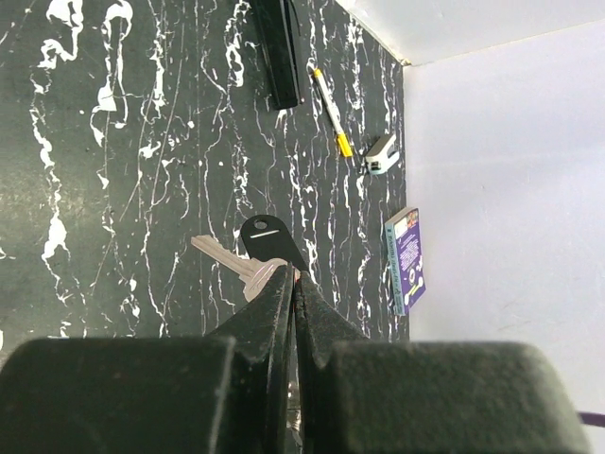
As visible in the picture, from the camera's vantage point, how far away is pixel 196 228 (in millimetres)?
347

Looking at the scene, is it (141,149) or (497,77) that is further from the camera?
(497,77)

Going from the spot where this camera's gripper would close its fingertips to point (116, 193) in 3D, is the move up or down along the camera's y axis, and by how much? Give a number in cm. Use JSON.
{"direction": "up", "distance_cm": 4.7}

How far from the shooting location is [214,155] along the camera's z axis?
36.7cm

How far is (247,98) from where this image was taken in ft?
1.339

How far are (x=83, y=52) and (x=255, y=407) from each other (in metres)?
0.301

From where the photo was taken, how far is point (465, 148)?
0.794m

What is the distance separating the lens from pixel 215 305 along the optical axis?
365 millimetres

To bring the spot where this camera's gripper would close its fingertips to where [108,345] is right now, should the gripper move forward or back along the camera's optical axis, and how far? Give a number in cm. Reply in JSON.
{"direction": "back", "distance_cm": 11.6}

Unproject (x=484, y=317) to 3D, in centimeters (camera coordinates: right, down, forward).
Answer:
(40.3, 18.7, 78.6)

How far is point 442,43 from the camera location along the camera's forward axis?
0.758 metres

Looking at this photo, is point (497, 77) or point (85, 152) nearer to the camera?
point (85, 152)

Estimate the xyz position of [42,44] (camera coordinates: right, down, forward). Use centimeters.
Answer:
(-16.9, -12.3, 24.4)

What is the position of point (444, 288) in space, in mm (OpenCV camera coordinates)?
(335, 131, 832)

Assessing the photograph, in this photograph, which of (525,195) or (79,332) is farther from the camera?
(525,195)

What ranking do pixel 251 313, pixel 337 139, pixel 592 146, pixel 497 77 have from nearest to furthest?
pixel 251 313 → pixel 337 139 → pixel 592 146 → pixel 497 77

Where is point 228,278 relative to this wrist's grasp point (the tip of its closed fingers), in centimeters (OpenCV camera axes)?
(-6.7, 3.1, 23.1)

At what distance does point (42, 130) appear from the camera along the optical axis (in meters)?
0.243

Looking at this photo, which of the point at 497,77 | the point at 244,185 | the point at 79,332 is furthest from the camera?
the point at 497,77

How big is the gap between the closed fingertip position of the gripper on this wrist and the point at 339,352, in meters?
0.116

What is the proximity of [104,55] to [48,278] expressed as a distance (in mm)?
169

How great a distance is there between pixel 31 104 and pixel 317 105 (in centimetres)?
36.7

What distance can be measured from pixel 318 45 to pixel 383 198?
31.1cm

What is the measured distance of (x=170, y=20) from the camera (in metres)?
0.327

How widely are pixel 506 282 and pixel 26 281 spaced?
0.806m

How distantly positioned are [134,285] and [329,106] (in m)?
0.381

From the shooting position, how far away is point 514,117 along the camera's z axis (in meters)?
0.741
